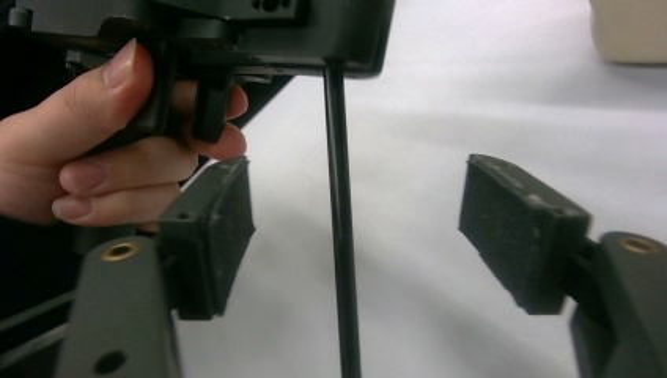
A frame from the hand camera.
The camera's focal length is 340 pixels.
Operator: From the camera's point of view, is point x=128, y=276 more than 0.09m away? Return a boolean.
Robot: false
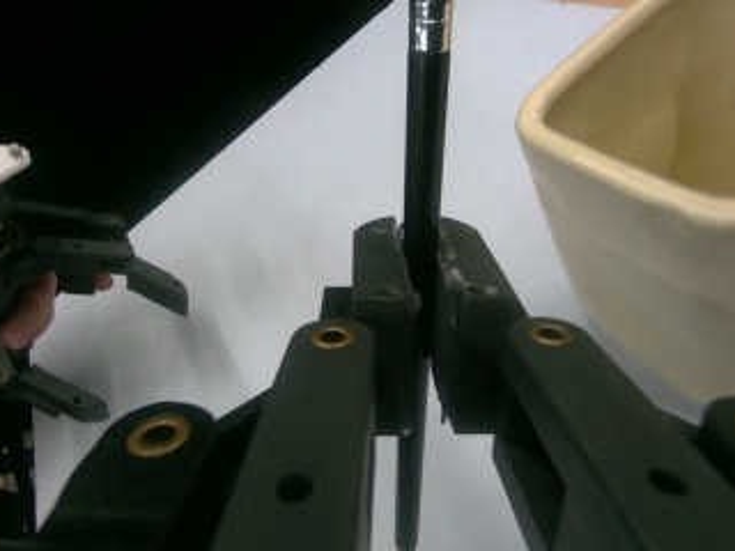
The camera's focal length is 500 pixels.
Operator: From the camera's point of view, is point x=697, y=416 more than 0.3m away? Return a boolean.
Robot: false
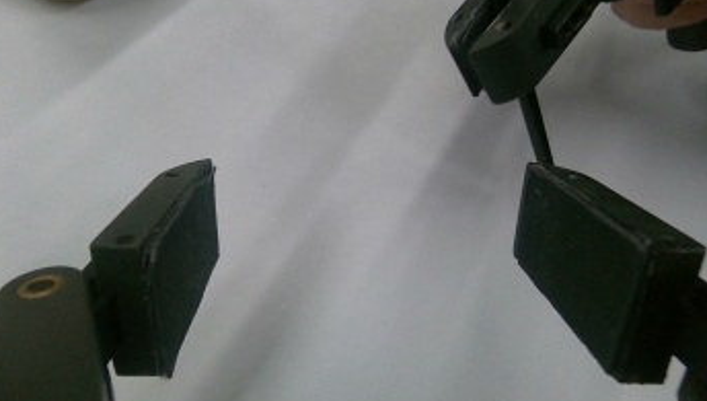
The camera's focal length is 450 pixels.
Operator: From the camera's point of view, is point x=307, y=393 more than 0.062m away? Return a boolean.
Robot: true
